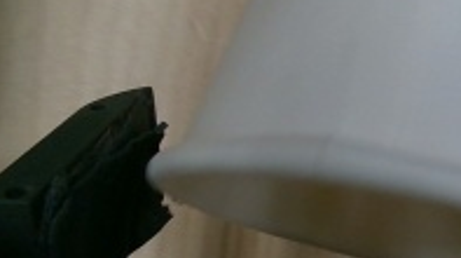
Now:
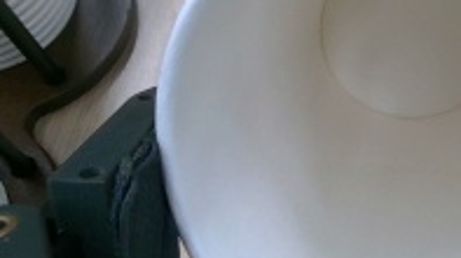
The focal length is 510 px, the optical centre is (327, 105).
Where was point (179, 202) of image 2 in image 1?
moved
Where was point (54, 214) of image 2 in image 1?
on the gripper
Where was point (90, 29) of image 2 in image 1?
out of view
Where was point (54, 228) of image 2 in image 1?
on the gripper
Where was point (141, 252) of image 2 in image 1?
on the gripper
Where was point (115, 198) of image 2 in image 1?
on the gripper
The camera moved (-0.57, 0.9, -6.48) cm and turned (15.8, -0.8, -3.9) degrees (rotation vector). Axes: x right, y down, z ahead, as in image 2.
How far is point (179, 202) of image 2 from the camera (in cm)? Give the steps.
In image 1: it moved, so can't triangulate
Depth ~ 7.5 cm
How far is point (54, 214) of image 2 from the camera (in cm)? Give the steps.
In image 1: it moves with the camera, so can't triangulate
Depth ~ 6.6 cm
